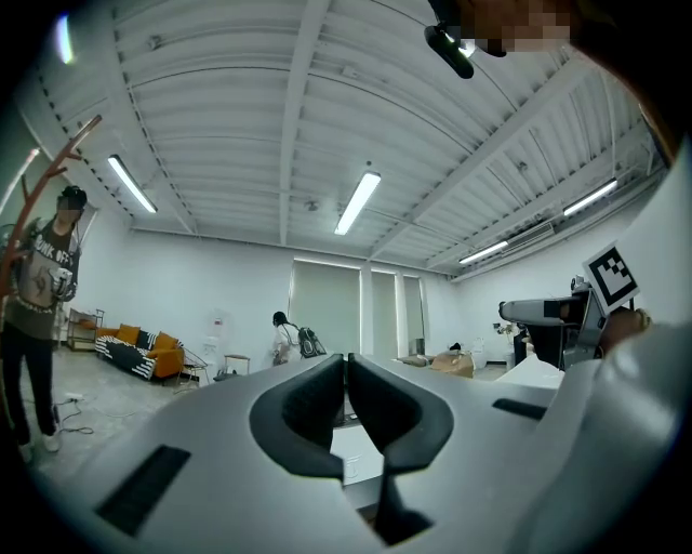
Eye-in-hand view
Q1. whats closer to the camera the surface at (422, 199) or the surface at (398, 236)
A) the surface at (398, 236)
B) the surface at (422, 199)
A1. B

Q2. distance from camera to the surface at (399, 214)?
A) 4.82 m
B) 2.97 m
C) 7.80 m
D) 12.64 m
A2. B

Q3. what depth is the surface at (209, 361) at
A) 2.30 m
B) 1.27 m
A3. A

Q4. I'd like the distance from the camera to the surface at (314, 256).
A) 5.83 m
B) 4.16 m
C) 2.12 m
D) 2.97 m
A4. B

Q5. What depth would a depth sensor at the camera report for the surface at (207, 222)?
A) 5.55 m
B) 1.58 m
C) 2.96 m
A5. C

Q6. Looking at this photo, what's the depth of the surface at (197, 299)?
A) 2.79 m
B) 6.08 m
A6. A

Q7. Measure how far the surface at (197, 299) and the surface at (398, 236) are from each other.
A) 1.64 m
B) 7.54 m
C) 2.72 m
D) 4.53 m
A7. D

